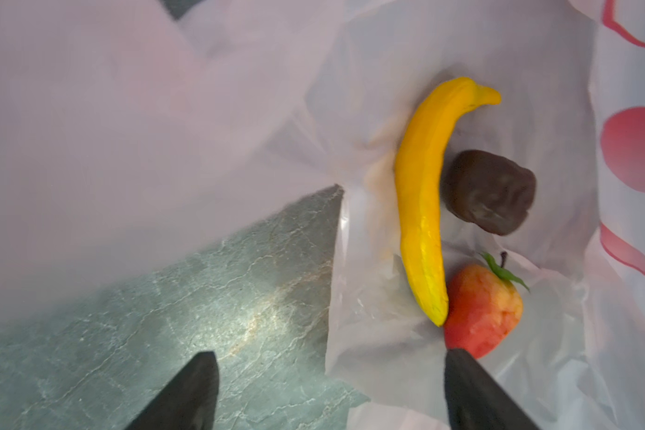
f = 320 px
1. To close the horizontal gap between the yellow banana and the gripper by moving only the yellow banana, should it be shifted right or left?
left
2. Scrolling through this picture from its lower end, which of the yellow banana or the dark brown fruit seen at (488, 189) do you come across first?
the dark brown fruit
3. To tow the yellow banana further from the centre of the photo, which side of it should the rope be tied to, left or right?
right
